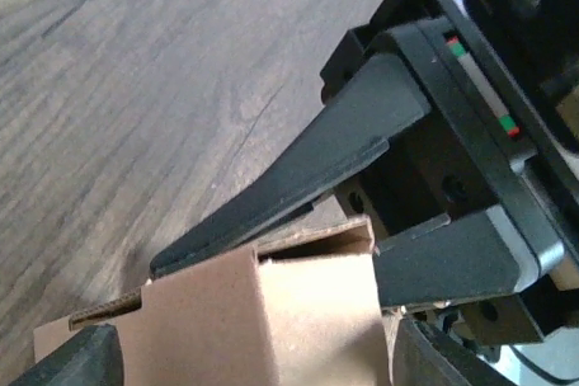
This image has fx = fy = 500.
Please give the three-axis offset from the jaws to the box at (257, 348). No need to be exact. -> left: 0 cm; up: 1 cm; back: 1 cm
